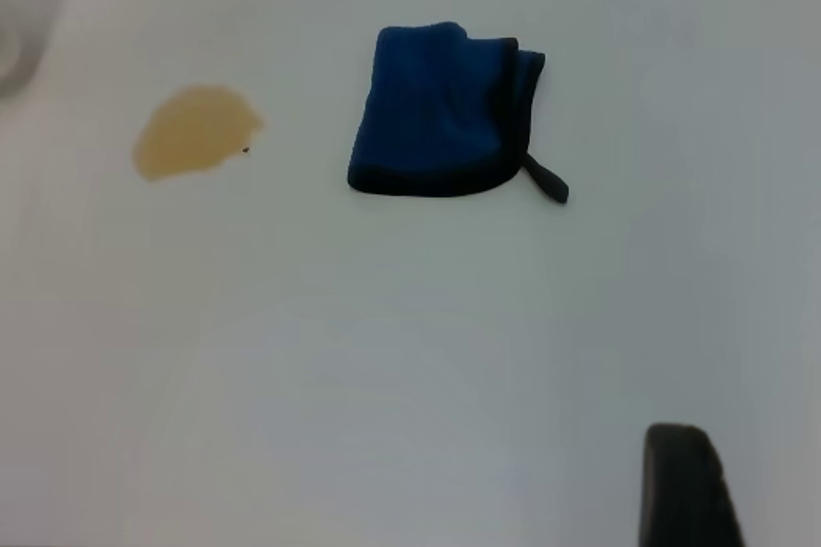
### Does the width of the stain at pixel (195, 130) exceed 19 centimetres?
No

### What's the range from the camera to the rag at pixel (444, 110)? Measure in centimeters. Round it.
Approximately 59 centimetres

